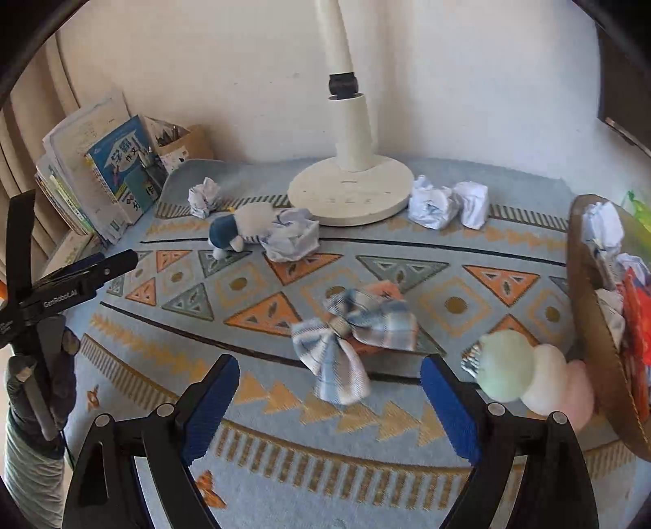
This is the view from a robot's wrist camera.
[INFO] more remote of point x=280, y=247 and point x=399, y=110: point x=399, y=110
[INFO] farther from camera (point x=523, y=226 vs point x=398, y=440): point x=523, y=226
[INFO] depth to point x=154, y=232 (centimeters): 35.6
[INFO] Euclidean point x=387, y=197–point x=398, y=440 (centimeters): 23.0
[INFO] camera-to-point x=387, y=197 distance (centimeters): 25.4
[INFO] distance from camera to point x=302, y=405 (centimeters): 16.0
